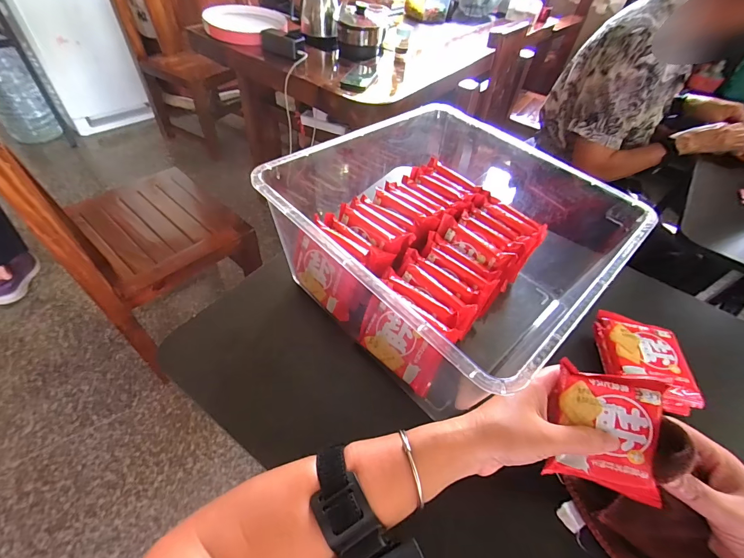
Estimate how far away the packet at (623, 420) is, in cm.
26.7
